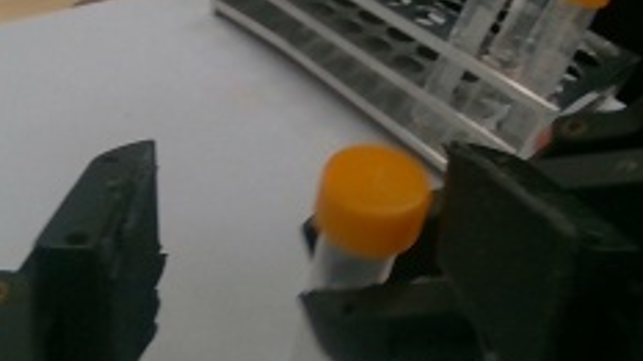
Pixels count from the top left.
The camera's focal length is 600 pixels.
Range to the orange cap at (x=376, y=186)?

11.3 centimetres

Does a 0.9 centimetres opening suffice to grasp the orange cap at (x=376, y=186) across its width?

no

